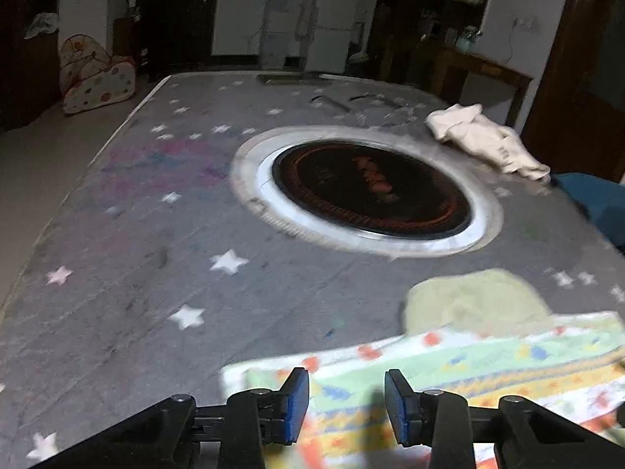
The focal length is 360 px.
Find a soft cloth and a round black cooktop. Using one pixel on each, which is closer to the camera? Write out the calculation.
Soft cloth: pixel (458, 124), depth ≈ 54.2 cm
Round black cooktop: pixel (379, 190), depth ≈ 39.4 cm
Depths: 39.4 < 54.2
Closer: round black cooktop
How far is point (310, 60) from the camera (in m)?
3.769
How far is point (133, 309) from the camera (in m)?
0.212
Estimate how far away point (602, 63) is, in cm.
160.9
